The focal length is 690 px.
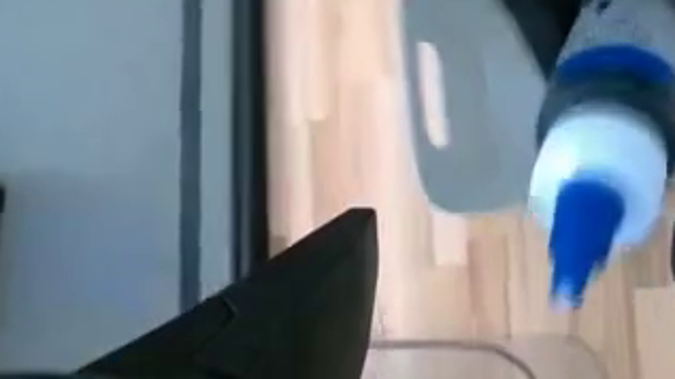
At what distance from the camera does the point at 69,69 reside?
2189 mm

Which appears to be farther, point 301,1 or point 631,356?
point 301,1

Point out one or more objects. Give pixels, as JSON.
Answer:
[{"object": "clear bin", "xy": [495, 377]}]

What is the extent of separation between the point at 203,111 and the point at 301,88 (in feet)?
4.51

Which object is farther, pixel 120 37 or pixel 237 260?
pixel 120 37

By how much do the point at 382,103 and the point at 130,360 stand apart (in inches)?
15.52

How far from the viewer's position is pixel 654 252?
33.9 cm

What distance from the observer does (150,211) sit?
1915mm

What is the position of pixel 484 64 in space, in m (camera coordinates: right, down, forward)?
(0.088, -0.075, 0.402)

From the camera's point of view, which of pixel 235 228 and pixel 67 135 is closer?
pixel 235 228

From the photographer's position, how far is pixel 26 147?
2.27 metres

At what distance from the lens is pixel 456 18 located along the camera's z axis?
0.38 m

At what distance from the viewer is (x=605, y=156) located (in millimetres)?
129

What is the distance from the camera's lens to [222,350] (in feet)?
0.22

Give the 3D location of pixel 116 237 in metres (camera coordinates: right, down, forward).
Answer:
(-0.572, 0.121, 1.988)

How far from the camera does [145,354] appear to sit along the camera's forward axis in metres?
0.07

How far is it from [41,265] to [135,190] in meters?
0.42

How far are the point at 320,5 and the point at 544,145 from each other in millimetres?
374
